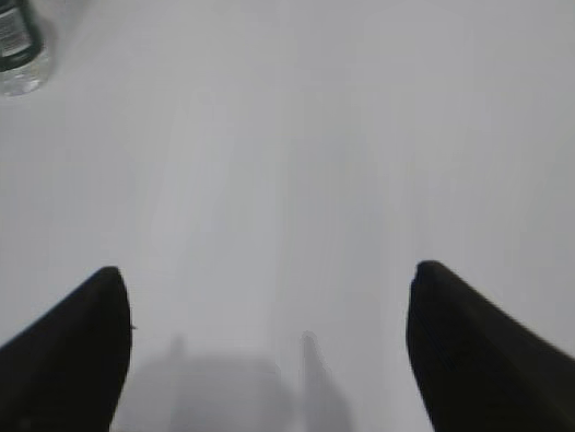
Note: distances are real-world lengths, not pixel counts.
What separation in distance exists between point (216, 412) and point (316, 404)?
0.158ft

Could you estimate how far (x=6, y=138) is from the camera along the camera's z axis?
0.345 metres

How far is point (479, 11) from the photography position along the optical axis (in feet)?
1.452

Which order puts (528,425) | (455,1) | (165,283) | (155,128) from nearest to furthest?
(528,425) → (165,283) → (155,128) → (455,1)

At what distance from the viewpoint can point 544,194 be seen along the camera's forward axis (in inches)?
13.55

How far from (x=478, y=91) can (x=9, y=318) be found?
0.337 m

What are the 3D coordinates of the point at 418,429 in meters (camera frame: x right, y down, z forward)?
(0.062, 0.101, 0.263)

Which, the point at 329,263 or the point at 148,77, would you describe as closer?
the point at 329,263

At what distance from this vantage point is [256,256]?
0.309 meters

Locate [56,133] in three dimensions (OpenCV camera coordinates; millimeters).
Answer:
(-152, -54, 349)

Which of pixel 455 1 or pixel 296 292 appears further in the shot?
pixel 455 1

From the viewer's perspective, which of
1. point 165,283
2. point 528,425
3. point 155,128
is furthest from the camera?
point 155,128

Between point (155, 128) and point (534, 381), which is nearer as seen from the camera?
point (534, 381)

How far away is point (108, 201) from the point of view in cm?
32.3

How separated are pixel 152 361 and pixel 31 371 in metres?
0.203

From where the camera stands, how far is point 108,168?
33.6cm

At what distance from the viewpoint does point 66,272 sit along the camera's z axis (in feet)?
0.971

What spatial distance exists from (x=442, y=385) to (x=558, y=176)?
0.961 ft

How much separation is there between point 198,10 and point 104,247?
22.3 centimetres

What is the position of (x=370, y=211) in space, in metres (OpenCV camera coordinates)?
(0.051, -0.003, 0.330)

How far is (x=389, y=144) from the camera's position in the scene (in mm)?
359

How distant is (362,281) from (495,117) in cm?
16.6

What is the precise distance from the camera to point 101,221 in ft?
1.034
